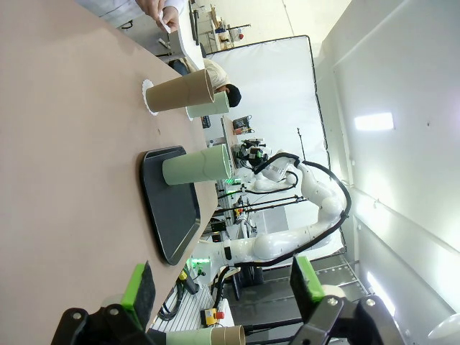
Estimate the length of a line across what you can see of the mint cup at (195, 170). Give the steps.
True size ≈ 6.9 cm
Edges: (194, 152), (197, 181)
Size in the image = sqrt((197 - 194)^2 + (181 - 152)^2) = 29 px
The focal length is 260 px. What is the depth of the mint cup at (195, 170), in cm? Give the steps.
Distance = focal length * true size / size in the image = 260 * 6.9 / 29 = 61.9 cm
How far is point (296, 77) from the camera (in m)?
3.479
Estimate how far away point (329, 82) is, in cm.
403.9
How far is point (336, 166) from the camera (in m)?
4.326
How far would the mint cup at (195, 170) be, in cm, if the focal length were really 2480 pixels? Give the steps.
Distance = focal length * true size / size in the image = 2480 * 6.9 / 29 = 590.1 cm
